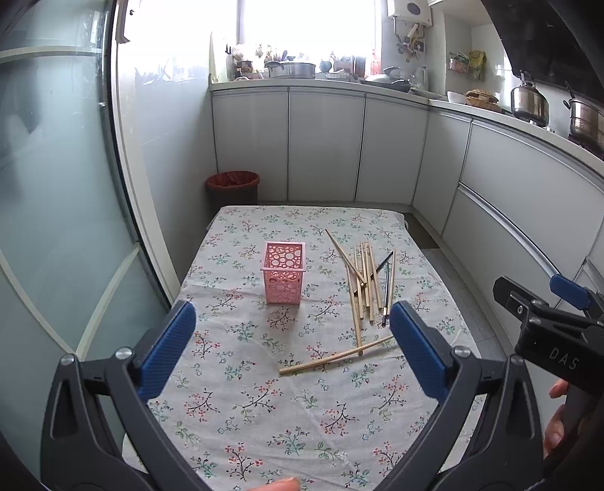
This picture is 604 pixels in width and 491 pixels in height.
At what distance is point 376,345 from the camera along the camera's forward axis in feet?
1.175

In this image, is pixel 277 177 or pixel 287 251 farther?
pixel 277 177

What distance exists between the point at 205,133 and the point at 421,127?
3.837 ft

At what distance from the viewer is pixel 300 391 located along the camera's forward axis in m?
0.293

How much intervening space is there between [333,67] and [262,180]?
1038 millimetres

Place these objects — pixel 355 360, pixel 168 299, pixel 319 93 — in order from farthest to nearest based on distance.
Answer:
pixel 319 93, pixel 168 299, pixel 355 360

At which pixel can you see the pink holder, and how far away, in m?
(284, 277), 0.398 m

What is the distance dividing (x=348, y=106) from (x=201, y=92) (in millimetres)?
729

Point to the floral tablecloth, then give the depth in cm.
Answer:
(241,416), 25.3 cm

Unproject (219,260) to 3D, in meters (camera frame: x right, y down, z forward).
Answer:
(-0.176, 0.055, 0.540)

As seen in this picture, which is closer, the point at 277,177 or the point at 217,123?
the point at 217,123

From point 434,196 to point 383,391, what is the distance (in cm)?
113.8

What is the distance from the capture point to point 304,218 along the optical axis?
0.708 m

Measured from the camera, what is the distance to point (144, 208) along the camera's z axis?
380 mm

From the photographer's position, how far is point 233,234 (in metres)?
0.629

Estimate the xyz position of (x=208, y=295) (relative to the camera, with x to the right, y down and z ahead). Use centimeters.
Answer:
(-17.3, 11.8, 45.0)

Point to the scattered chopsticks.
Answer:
(364,287)

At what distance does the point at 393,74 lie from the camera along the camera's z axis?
3.560ft

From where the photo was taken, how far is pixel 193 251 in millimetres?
914

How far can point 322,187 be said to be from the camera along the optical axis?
1299mm
